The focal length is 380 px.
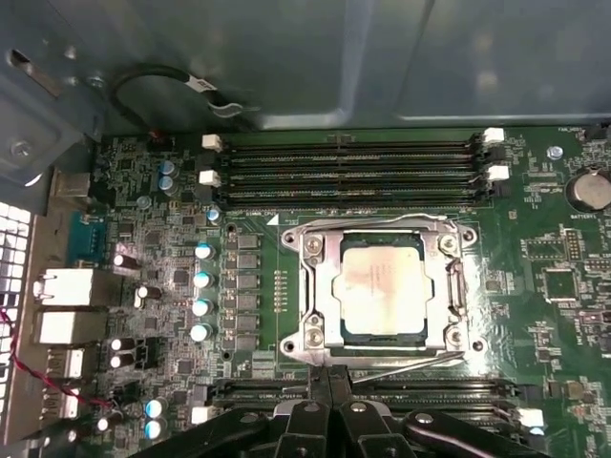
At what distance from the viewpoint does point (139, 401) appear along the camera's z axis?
0.19 meters

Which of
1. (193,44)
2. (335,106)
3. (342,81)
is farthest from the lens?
(335,106)

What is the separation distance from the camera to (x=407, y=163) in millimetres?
206

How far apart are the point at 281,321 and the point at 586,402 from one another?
0.500 feet

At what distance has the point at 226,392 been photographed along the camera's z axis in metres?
0.18

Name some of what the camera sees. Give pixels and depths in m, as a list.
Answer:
- green motherboard (534,315): 0.190 m
- cpu (385,286): 0.188 m

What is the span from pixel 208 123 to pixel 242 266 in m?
0.08

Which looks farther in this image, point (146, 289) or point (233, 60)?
point (146, 289)

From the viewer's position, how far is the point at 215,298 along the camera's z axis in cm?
19.8

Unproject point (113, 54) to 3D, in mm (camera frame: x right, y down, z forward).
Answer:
(-78, -73, 154)

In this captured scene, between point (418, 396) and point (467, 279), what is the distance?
0.06 meters

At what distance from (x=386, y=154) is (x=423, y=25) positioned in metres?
0.08

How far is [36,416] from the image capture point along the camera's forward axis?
17.1 centimetres

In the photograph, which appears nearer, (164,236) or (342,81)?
(342,81)

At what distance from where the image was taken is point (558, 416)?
180 mm

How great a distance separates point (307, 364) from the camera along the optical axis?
18.8 centimetres

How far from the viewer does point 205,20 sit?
0.14 m

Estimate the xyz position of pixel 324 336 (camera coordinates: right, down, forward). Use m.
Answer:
(0.010, 0.051, 0.187)
